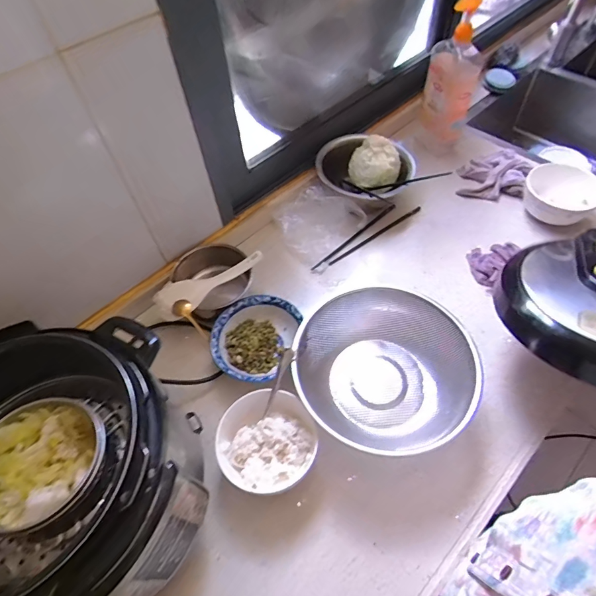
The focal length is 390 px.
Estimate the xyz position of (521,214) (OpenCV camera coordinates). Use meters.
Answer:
(0.443, -0.165, 0.782)

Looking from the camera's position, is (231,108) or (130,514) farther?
(231,108)

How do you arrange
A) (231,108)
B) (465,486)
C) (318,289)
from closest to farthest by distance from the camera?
(465,486)
(231,108)
(318,289)

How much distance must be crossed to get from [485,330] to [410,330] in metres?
0.150

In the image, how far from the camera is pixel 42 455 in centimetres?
39.5

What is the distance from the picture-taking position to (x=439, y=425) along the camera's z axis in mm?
529

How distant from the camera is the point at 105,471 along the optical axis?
403 mm

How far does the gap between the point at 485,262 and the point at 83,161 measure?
0.777m

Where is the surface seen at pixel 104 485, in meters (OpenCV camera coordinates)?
(-0.195, 0.188, 0.398)

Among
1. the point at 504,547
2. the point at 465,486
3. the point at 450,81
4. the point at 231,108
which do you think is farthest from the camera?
the point at 450,81

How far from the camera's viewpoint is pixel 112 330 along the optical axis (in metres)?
0.448

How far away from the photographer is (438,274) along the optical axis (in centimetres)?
72.3

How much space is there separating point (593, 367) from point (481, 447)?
187 millimetres

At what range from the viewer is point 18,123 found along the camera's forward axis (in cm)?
70.8

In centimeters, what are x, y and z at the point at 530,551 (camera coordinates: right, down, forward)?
(17.7, 19.4, 30.1)

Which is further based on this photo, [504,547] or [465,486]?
[465,486]

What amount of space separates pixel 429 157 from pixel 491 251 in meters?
0.350

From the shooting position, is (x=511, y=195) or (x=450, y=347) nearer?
(x=450, y=347)

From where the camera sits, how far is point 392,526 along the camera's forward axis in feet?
1.653

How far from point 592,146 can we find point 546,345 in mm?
1062

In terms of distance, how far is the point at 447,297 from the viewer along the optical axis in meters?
0.689

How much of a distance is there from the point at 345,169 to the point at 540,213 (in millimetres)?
386

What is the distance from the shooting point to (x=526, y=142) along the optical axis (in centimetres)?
120.4
